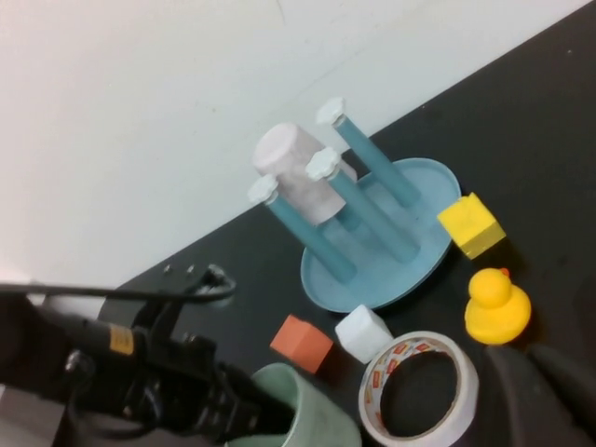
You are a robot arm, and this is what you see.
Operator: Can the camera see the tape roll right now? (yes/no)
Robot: yes
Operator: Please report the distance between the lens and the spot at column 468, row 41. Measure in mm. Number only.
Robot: 490
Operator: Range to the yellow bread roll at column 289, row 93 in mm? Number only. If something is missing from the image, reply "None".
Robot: None
